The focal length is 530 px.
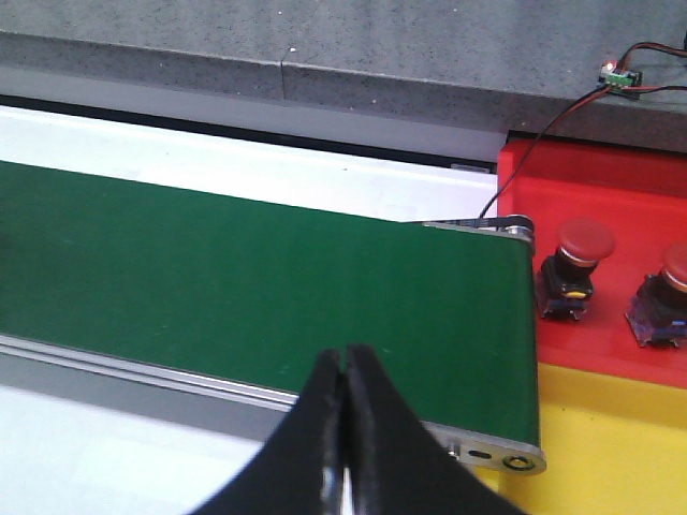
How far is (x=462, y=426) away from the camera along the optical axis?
0.911 ft

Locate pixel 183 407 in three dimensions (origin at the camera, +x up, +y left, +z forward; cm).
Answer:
(-11.0, 10.6, 36.0)

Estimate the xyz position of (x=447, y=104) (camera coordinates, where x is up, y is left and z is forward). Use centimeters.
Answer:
(12.9, -9.8, 48.6)

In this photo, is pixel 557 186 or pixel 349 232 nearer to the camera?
pixel 349 232

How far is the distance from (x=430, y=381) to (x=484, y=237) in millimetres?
123

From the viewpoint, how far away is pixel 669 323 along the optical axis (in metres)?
0.366

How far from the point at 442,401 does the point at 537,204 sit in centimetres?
27.8

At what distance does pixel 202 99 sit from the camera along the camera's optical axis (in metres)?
0.555

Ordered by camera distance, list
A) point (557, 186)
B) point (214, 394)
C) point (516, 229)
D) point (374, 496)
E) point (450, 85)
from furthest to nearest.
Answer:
1. point (557, 186)
2. point (450, 85)
3. point (516, 229)
4. point (214, 394)
5. point (374, 496)

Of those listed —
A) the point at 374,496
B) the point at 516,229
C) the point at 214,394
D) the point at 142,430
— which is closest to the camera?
the point at 374,496

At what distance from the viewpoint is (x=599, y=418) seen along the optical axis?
13.85 inches

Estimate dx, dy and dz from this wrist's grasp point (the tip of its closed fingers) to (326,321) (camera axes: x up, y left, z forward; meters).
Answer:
(-0.015, 0.011, 0.208)

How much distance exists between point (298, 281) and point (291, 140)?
0.266 meters

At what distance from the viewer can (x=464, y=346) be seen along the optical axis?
31.2 cm

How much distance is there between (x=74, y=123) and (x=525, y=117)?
0.479 m

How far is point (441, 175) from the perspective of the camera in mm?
533

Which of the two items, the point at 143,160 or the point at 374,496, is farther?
the point at 143,160

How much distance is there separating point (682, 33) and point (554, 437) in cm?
45.2

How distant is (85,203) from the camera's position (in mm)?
398

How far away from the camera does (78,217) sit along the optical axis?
38.8 cm

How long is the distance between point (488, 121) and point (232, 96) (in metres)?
0.253

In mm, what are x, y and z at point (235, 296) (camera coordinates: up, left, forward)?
(-33, 67, 337)

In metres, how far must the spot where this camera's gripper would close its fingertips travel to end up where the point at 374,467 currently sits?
0.046

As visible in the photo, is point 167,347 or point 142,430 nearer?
point 167,347

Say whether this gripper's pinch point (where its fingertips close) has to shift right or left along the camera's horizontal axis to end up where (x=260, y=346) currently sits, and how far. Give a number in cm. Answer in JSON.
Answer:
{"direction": "left", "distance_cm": 5.0}

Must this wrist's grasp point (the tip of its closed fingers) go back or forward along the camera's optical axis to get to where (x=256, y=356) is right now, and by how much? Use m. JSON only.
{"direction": "forward", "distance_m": 0.190}

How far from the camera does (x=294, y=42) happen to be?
52.4cm
